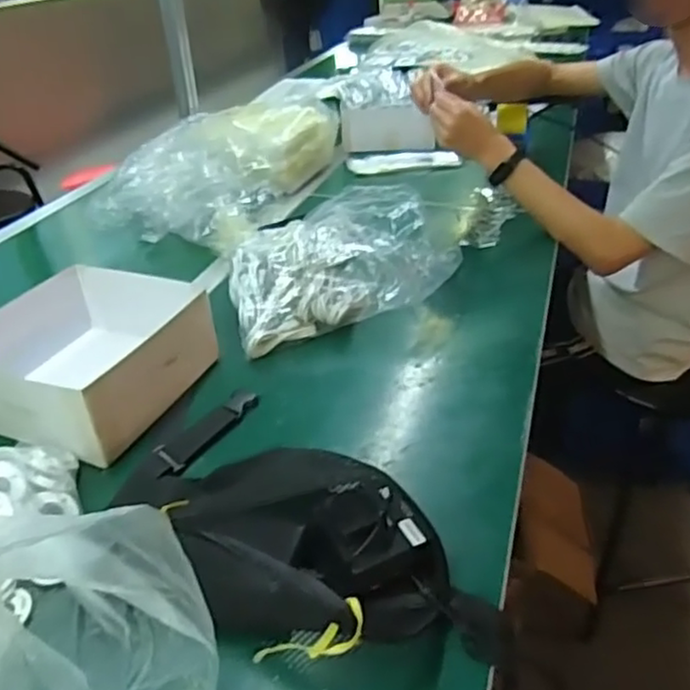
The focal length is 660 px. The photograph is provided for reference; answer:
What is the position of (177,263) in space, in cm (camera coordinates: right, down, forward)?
(-29.9, -14.6, 115.6)

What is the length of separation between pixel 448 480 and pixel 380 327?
0.864 ft

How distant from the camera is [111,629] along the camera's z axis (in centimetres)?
48.6

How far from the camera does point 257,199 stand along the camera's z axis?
43.40 inches

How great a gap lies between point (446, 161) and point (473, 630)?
1057 millimetres

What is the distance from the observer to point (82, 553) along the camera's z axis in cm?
49.1

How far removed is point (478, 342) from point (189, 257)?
584mm

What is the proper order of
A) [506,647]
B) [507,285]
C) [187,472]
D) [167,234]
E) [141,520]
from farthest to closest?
[167,234], [507,285], [187,472], [506,647], [141,520]

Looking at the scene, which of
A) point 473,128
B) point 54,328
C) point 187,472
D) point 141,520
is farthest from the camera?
point 473,128

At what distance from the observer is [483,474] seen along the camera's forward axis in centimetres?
62.5

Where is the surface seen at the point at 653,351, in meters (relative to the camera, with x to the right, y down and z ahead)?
(0.533, 0.008, 1.163)

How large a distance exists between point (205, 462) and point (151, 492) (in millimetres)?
66

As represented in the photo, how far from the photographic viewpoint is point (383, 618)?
0.481 m

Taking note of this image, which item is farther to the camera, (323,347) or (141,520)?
(323,347)

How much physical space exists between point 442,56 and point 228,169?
111.1 centimetres

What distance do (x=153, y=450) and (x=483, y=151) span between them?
0.686m

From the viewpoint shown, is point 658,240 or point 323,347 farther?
point 658,240

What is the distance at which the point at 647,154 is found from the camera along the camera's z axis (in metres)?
1.162

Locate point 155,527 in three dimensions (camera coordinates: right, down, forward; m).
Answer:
(-0.129, 0.122, 0.453)

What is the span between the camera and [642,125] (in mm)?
1172

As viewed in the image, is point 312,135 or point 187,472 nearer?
point 187,472

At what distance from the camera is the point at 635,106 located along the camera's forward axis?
1212mm

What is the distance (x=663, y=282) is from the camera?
1.085 metres
